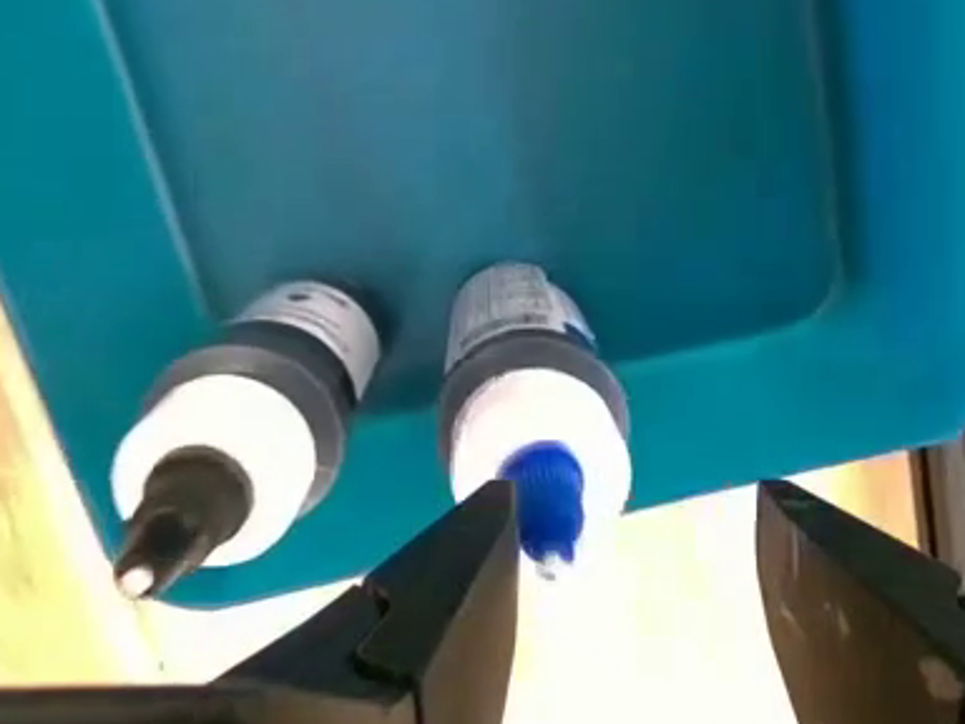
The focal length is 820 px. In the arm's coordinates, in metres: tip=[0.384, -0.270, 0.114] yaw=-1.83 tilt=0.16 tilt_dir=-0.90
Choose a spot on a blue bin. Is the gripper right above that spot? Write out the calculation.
Blue bin: pixel (664, 104)
Spot straight below the gripper: (622, 466)
Offset right in the image ≈ 0.024 m
Offset up in the image ≈ 0.061 m
Image right, in the arm's axes = (cos(yaw), sin(yaw)) = (cos(-1.83), sin(-1.83)) = (-0.256, -0.967)
Image up, in the arm's axes = (-sin(yaw), cos(yaw)) = (0.967, -0.256)
Move = offset right × image right + offset up × image up = 0.024 × (-0.256, -0.967) + 0.061 × (0.967, -0.256) = (0.053, -0.039) m
Target = tip + move = (0.384, -0.270) + (0.053, -0.039) = (0.437, -0.309) m
Length of the move = √(0.053² + (-0.039)²) = 0.066 m
Lined up (within 0.02 m)? 0.066 ≥ 0.02, so no
